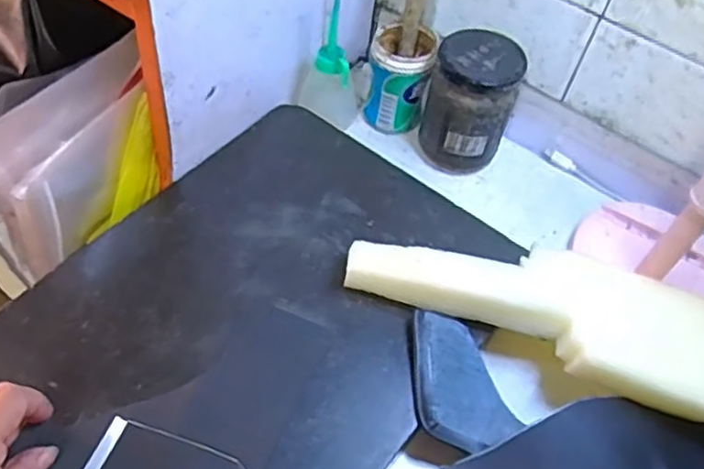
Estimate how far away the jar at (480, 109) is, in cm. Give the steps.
Edge pixels: (490, 30), (451, 173)
Real size: about 11.7 cm
Apparent size = sqrt((490 - 451)^2 + (173 - 30)^2) = 148 px
Focal length: about 670 px
Depth = focal length * real size / apparent size = 670 * 11.7 / 148 = 53.0 cm
